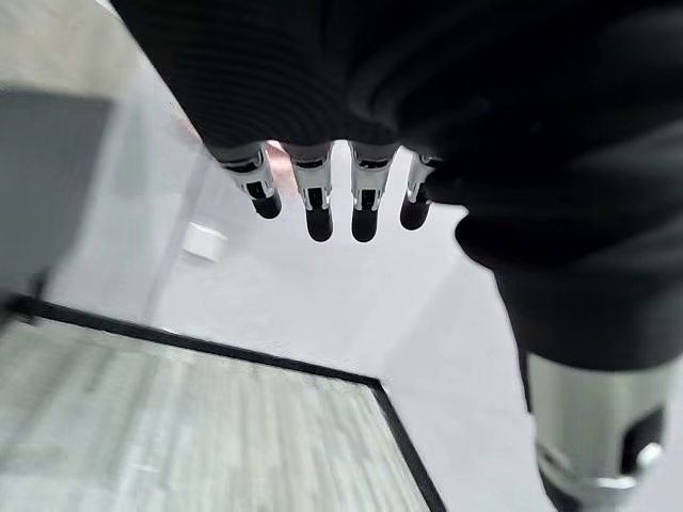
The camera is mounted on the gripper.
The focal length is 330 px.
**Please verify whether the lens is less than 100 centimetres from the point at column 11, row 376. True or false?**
true

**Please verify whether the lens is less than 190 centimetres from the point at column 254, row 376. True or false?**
true

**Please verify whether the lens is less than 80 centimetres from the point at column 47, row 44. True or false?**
true

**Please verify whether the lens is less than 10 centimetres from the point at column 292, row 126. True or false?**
true

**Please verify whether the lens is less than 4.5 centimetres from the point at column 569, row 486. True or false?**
false

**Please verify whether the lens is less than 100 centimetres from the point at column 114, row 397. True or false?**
true

